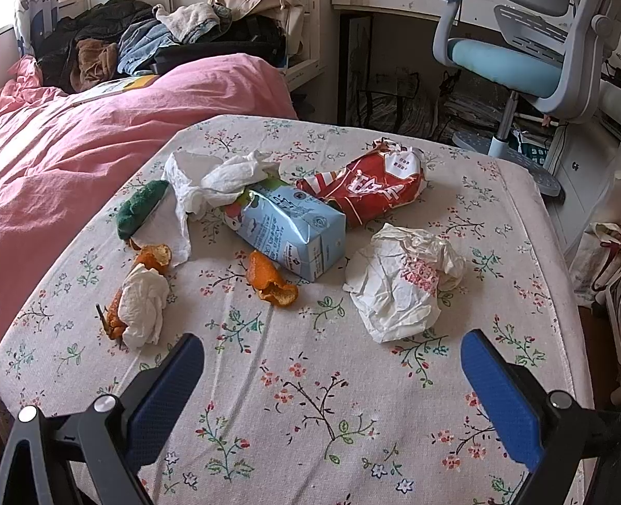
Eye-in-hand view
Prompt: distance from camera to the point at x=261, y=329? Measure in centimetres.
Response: 21.7 centimetres

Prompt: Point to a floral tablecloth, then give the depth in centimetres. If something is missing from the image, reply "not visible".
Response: x=333, y=397, 18.0 centimetres

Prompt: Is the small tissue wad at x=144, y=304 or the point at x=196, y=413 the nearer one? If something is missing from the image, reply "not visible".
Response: The point at x=196, y=413

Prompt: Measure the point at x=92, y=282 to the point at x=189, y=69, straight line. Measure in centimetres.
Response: 52.7 centimetres

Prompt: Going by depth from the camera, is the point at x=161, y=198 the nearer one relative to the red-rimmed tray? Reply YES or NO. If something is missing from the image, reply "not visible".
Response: not visible

